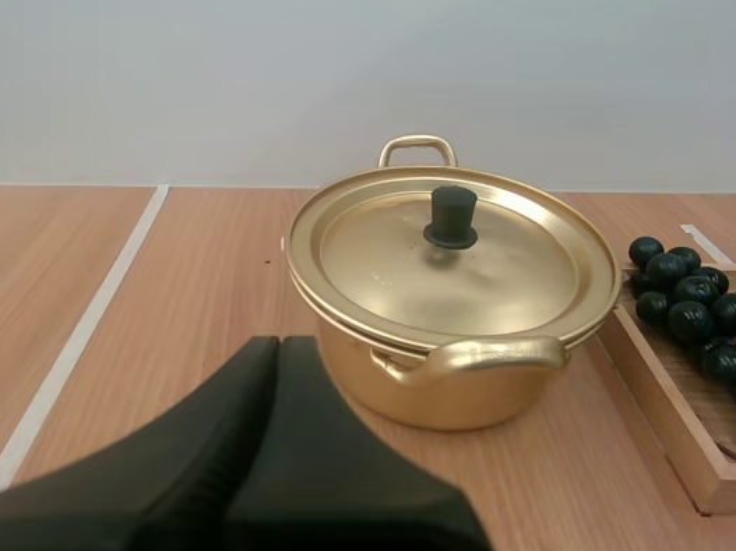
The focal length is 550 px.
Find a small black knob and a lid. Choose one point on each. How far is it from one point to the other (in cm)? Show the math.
Small black knob: at (451, 218), depth ≈ 27.3 cm
Lid: at (380, 258), depth ≈ 27.5 cm
Difference across the image ≈ 4.1 cm
Depth difference = 27.5 - 27.3 = 0.2 cm
Total distance = √(difference across the image² + depth difference²) = √(4.1² + 0.2²) = 4.1 cm
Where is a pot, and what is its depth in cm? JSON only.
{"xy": [449, 348], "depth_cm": 20.2}
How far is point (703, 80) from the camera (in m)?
0.448
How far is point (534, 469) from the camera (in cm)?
25.5
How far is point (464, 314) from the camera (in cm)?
24.5
